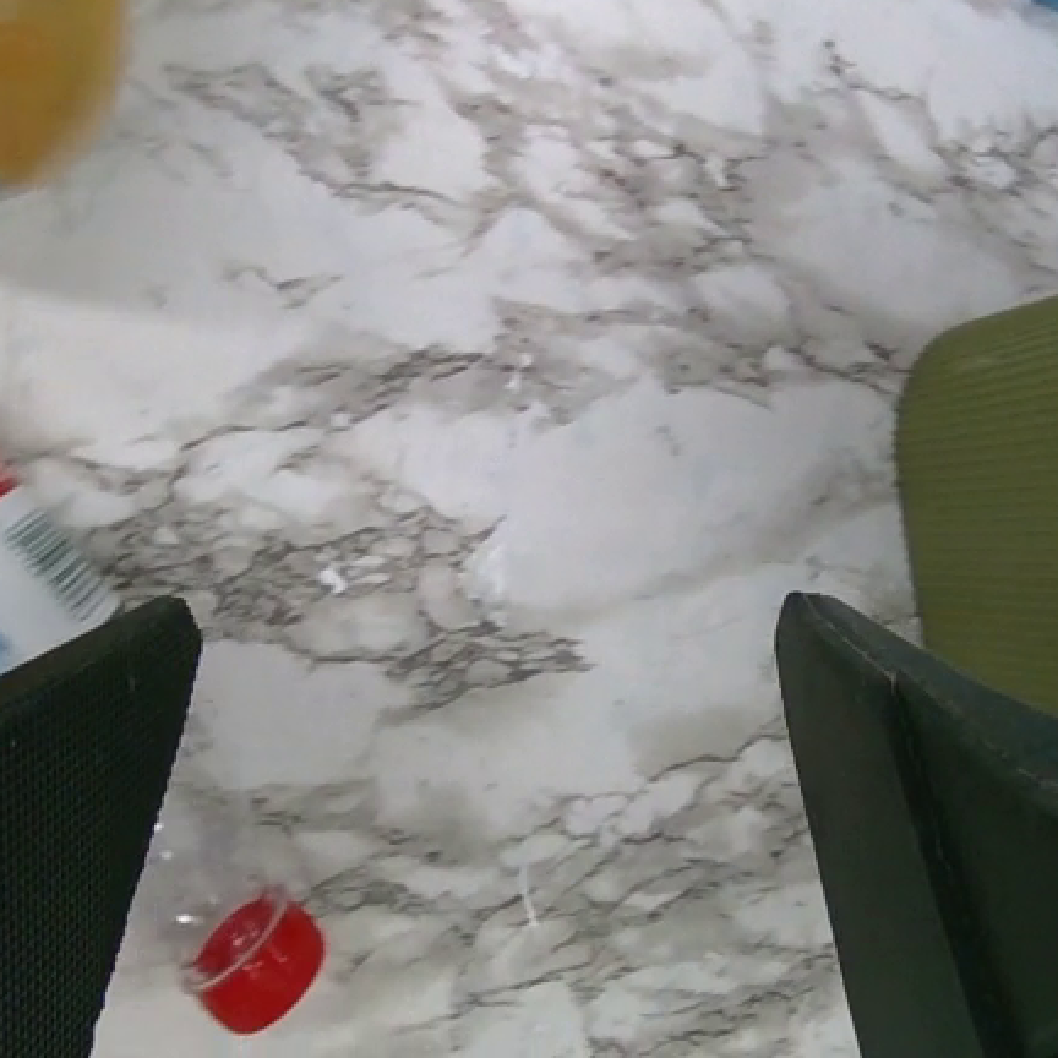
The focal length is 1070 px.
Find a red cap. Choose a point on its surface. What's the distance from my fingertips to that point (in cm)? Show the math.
Where the fingertips would meet: at (483, 618), depth: about 14.9 cm
Red cap: at (263, 951), depth: about 25.5 cm
Ahead = object depth - fingertip depth = 25.5 - 14.9 = 10.6 cm
Right of the fingertips: about -5.9 cm
Down from the fingertips: about 9.4 cm
Distance = sqrt(ahead^2 + right^2 + down^2) = sqrt(10.6^2 + (-5.9)^2 + 9.4^2) = 15.3 cm
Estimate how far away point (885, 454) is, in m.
0.42
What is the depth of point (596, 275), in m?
0.36
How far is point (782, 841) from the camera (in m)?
0.39
